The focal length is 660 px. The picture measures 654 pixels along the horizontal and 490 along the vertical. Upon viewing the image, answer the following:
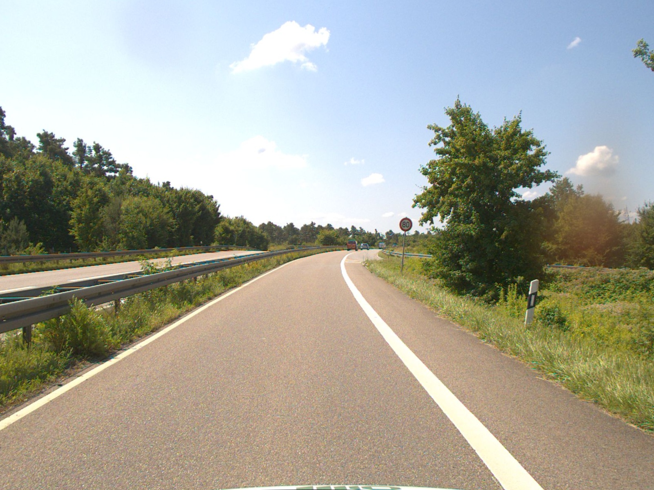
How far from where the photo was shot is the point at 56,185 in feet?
223

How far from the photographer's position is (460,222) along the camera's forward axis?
2136cm

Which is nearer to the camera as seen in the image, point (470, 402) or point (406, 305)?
point (470, 402)

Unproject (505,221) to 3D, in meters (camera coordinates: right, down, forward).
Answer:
(5.41, -0.68, 20.11)

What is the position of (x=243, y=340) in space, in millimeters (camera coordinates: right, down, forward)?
(-1291, 1414, 10239)

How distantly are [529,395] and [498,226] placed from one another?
14.7 m

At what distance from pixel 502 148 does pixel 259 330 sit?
13173mm

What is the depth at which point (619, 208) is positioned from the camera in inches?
2509

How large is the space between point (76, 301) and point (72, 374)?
1661 millimetres

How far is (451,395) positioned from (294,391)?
159cm

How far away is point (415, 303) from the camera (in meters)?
17.2

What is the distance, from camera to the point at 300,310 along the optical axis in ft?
48.6

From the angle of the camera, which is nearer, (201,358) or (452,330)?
(201,358)

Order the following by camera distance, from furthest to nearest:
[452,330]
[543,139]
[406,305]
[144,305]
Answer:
[543,139] > [406,305] > [144,305] > [452,330]

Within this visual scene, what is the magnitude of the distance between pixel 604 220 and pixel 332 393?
2469 inches

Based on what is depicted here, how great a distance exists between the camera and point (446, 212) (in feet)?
71.2

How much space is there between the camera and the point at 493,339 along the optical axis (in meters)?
10.6

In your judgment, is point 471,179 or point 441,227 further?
point 441,227

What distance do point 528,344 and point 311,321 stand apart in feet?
15.3

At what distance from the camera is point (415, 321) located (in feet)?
42.7

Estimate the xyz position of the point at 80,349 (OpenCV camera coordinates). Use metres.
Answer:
(-3.22, 1.30, 8.56)

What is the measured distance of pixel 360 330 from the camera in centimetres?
1157

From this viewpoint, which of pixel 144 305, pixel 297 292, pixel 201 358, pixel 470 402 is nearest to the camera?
pixel 470 402
